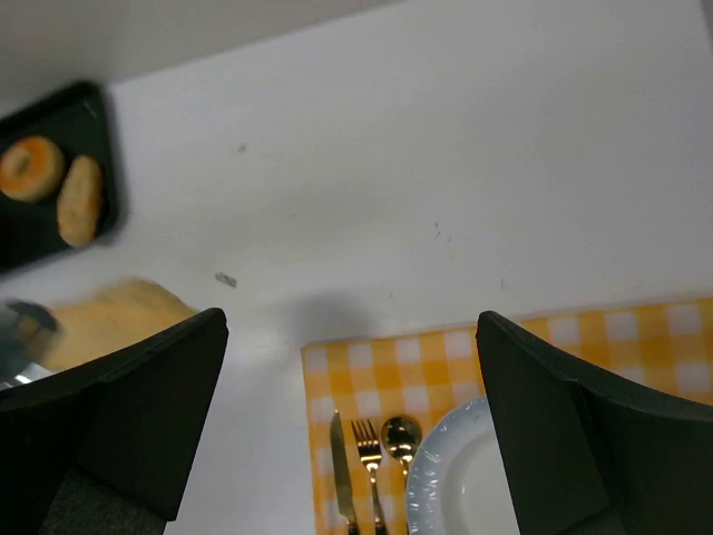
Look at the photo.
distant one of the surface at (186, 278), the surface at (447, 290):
surface at (186, 278)
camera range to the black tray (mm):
643
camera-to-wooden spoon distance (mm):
not in view
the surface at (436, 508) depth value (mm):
398
